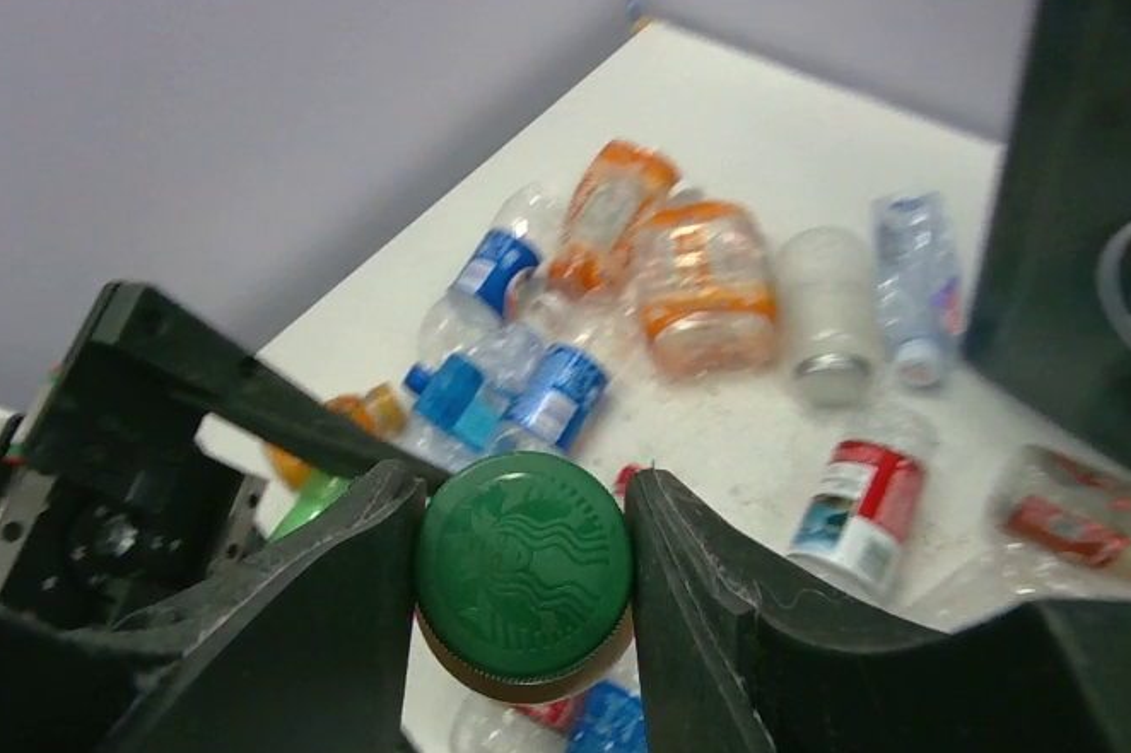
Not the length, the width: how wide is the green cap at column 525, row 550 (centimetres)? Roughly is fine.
To fit around the green cap at column 525, row 550, the fingers should spread 4 centimeters.
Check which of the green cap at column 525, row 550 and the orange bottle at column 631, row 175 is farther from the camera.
When the green cap at column 525, row 550 and the orange bottle at column 631, row 175 are compared by camera distance, the farther is the orange bottle.
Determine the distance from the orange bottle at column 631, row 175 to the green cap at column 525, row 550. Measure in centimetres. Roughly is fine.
A straight line from the orange bottle at column 631, row 175 to the green cap at column 525, row 550 would be 64 centimeters long.
